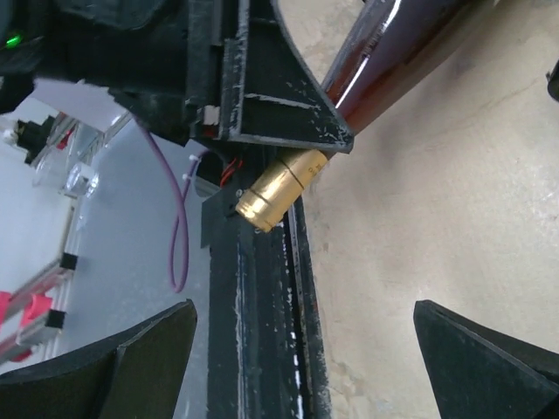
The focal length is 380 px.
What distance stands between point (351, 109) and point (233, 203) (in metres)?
0.227

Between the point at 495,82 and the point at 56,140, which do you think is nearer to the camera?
the point at 495,82

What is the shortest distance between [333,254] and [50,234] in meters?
2.709

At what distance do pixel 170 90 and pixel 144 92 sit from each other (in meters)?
0.014

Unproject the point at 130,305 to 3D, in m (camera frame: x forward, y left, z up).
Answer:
(0.532, 0.202, -0.132)

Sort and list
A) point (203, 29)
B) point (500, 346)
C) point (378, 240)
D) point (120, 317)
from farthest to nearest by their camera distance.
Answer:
point (120, 317) > point (378, 240) > point (203, 29) > point (500, 346)

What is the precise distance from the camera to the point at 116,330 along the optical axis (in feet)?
1.745

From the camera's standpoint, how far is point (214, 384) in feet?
1.183

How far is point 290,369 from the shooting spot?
310 millimetres

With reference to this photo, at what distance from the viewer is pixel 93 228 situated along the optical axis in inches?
29.07

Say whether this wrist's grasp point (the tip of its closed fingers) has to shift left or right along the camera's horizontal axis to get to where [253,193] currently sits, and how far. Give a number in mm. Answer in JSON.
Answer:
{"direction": "left", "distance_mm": 25}

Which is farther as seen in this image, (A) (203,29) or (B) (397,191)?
(B) (397,191)

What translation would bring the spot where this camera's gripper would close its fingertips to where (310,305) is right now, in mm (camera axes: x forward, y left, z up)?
(179, -17, -44)

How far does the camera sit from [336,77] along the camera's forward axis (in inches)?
9.75

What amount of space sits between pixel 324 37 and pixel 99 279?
1.661 ft

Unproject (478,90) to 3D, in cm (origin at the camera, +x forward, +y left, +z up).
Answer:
(28.0, -15.3, 9.2)

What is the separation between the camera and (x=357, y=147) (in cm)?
34.9

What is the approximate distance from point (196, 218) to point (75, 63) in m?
0.307

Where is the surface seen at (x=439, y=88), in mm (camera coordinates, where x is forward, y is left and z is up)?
(306, -134, 101)

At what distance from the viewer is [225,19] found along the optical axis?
0.655ft

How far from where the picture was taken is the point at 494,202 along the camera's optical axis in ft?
0.795

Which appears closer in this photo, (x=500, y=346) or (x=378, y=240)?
(x=500, y=346)

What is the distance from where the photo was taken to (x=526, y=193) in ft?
0.754

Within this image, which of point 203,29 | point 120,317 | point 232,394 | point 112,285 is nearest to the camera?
point 203,29

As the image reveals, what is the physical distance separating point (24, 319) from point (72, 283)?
0.171m

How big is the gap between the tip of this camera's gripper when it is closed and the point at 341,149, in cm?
11.9

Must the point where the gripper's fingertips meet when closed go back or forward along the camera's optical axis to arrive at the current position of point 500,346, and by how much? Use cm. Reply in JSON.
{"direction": "back", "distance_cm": 6.1}
